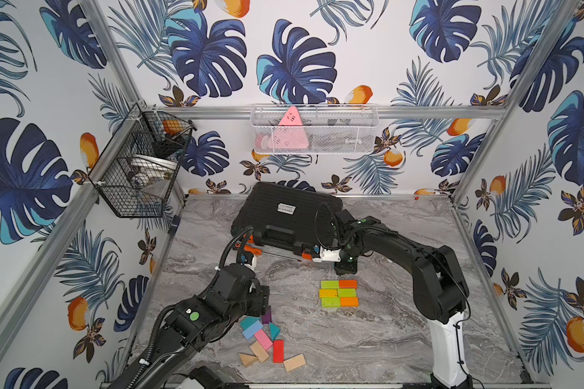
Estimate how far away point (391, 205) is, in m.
1.22
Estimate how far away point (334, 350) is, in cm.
84.6
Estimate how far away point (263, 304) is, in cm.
67.9
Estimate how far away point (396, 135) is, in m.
1.05
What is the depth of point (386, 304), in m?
0.94
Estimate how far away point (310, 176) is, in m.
1.20
